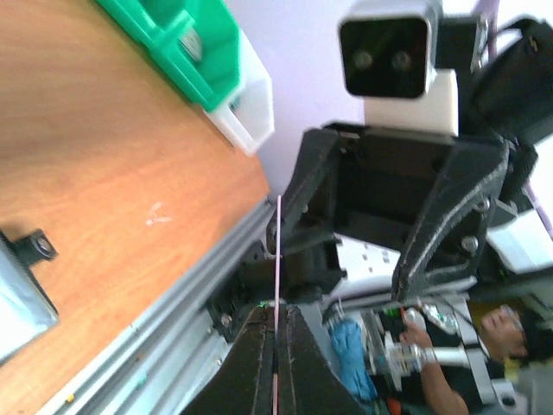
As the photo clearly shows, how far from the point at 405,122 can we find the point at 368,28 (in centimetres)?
5.9

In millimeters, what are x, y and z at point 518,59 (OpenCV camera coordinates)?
(145, -86, 198)

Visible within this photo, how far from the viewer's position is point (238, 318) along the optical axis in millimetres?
457

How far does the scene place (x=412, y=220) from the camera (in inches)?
7.42

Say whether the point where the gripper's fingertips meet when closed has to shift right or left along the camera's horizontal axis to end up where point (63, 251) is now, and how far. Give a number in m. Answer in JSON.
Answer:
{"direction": "left", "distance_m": 0.172}

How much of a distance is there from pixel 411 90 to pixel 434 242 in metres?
0.08

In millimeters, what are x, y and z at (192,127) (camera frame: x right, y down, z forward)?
(-122, -116, 507)

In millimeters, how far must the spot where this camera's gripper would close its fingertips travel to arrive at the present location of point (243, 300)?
396

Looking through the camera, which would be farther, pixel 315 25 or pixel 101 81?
pixel 315 25

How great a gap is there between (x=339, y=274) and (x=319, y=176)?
10.92 inches

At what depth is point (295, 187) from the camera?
0.537ft

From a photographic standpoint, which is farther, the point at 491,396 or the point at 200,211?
the point at 491,396

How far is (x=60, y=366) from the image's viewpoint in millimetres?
247

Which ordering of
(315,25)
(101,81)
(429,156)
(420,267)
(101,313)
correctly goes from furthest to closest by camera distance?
1. (315,25)
2. (101,81)
3. (101,313)
4. (429,156)
5. (420,267)

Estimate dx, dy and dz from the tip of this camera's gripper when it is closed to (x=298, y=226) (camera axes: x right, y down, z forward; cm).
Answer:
(1.3, -2.2, 9.1)

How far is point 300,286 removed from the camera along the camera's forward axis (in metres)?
0.43

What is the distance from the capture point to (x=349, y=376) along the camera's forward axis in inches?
30.57

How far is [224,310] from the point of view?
0.43 meters

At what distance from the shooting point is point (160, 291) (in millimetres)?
359

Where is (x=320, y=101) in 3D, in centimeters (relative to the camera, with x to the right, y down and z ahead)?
(9.7, -21.2, 69.4)

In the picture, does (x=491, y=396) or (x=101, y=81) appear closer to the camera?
(x=101, y=81)

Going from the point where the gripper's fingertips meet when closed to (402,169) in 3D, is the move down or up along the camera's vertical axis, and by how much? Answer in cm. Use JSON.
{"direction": "up", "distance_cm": 5.2}

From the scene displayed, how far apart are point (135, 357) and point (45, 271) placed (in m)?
0.12

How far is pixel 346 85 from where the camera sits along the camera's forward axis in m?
0.17

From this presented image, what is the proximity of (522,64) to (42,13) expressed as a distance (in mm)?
395

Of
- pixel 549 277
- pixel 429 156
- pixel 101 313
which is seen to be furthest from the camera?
pixel 549 277

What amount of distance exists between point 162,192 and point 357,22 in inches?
12.32
